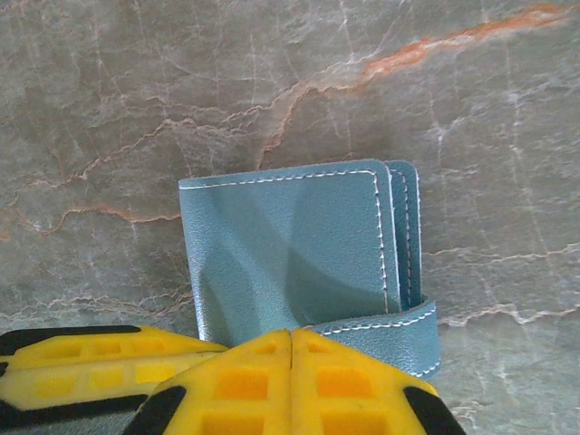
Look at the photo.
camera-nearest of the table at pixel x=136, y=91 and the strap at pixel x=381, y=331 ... strap
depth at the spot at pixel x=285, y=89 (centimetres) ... 11.9
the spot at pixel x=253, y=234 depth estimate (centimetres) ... 11.0
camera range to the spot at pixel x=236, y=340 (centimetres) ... 12.0
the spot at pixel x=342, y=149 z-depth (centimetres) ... 11.7
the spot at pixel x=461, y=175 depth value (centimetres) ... 10.7
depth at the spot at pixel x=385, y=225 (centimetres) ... 9.7
